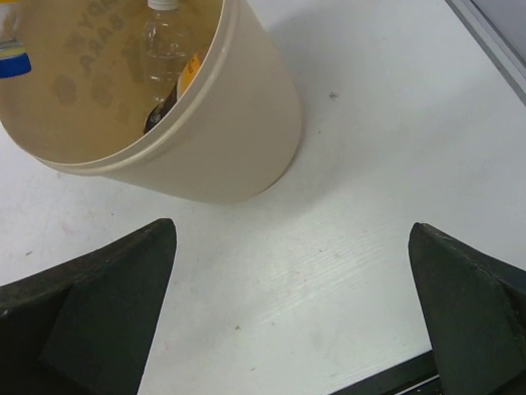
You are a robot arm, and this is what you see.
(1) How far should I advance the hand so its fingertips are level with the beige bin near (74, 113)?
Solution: 0.236 metres
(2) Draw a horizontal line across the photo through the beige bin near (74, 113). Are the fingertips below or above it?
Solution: below
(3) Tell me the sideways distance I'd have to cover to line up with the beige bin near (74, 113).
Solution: left: 0.231 metres
